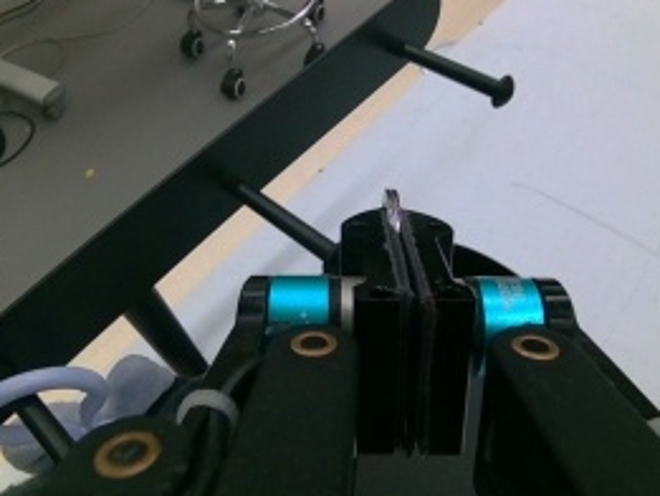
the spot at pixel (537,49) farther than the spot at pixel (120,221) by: 0.31 m
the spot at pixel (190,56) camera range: 1.46 m
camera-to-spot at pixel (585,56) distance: 0.42 m
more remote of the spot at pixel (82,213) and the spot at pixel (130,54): The spot at pixel (130,54)
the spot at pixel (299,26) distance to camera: 1.51 m
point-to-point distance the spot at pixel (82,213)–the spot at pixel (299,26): 0.77 m
